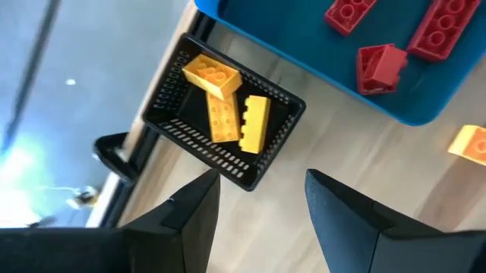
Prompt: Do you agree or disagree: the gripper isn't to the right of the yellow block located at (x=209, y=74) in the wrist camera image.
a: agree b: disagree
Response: b: disagree

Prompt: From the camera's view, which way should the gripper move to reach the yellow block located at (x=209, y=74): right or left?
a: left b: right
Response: a: left

